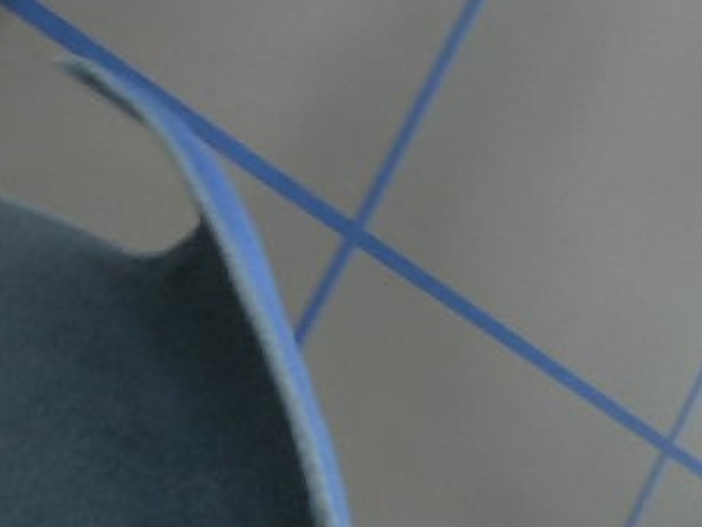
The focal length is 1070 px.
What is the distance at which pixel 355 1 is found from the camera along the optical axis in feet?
1.765

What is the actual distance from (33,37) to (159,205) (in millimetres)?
101

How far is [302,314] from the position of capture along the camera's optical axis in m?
0.571

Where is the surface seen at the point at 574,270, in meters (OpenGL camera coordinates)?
(0.143, -0.004, -0.706)

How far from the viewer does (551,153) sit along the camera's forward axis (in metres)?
0.663

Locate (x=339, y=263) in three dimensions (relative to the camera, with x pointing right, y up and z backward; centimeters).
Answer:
(-0.6, 0.0, -57.7)

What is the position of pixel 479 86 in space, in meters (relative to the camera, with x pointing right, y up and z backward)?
(0.073, 0.101, -0.609)

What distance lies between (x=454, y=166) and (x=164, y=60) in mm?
200

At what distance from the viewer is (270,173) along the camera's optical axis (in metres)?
0.533

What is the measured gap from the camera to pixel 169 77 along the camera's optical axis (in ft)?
1.580

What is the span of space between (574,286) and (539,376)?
0.062 m

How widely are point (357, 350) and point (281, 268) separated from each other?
7.7 cm

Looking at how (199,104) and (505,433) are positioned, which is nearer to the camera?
(199,104)

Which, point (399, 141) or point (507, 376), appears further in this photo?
point (507, 376)

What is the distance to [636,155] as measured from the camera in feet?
2.349

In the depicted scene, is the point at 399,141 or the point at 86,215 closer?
the point at 86,215

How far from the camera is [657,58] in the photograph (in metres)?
0.704

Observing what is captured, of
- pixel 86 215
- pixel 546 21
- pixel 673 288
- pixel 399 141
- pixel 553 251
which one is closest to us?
pixel 86 215

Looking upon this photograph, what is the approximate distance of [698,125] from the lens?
752 millimetres

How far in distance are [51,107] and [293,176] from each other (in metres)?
0.138

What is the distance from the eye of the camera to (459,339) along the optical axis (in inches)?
25.72

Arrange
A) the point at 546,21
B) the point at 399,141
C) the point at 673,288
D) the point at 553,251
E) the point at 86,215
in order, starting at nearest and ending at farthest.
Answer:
the point at 86,215 < the point at 399,141 < the point at 546,21 < the point at 553,251 < the point at 673,288

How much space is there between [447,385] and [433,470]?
0.054 meters
